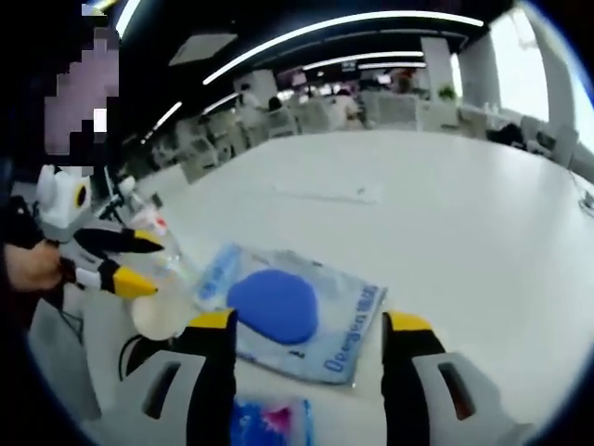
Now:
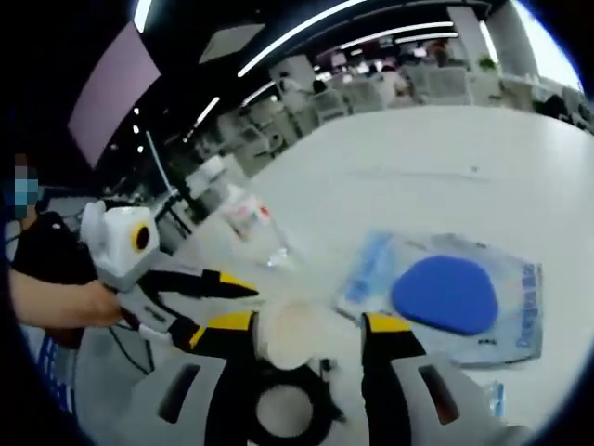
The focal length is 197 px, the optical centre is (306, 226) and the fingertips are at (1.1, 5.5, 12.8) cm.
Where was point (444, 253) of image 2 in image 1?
[280, 268]
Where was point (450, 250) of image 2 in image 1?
[288, 266]
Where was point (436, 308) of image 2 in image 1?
[256, 313]
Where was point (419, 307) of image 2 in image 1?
[243, 309]
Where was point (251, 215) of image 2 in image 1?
[150, 225]
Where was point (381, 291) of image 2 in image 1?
[223, 293]
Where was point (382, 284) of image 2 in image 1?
[225, 288]
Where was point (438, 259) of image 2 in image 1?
[272, 273]
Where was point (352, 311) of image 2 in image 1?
[201, 306]
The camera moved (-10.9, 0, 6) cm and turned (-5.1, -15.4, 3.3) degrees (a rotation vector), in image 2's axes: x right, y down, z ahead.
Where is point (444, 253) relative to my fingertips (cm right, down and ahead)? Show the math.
Match in image 1: (280, 268)
Lens distortion: too large to triangulate
Depth by eye ~ 16.5 cm
Right of the camera ~ 14.1 cm
Down from the camera ~ 2.7 cm
From the fingertips = (right, down, depth) - fingertips = (14.1, 2.7, 16.5) - (1.1, 5.5, 12.8) = (13.0, -2.8, 3.7) cm
Between the fingers? no
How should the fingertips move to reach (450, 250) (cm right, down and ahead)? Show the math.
Match in image 1: (288, 266)
Lens distortion: too large to triangulate
Depth by eye ~ 16.2 cm
Right of the camera ~ 14.9 cm
Down from the camera ~ 2.5 cm
From the fingertips = (right, down, depth) - fingertips = (14.9, 2.5, 16.2) - (1.1, 5.5, 12.8) = (13.8, -3.0, 3.4) cm
Between the fingers? no
